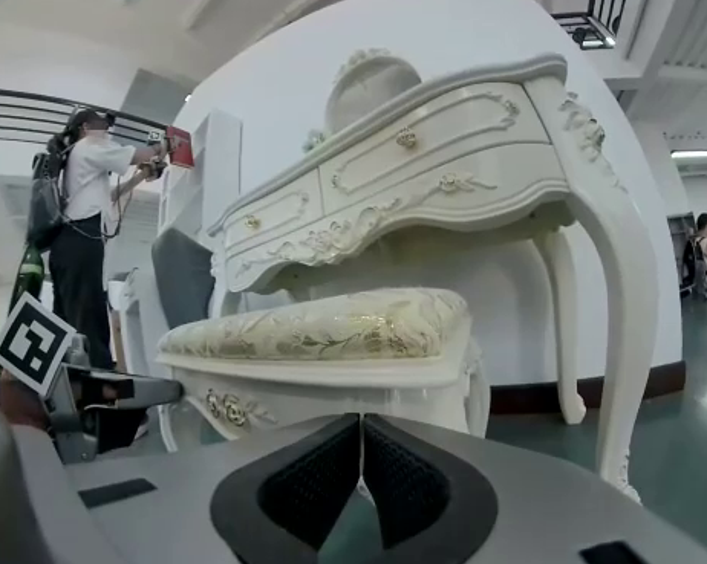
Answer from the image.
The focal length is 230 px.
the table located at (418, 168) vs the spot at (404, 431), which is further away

The table located at (418, 168)

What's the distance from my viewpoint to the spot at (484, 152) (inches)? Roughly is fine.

10 in

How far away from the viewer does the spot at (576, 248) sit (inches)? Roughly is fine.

19 in

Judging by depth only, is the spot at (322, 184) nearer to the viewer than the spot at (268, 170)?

Yes

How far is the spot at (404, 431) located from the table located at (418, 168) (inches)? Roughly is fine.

14 in

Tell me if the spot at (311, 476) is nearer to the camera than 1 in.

No

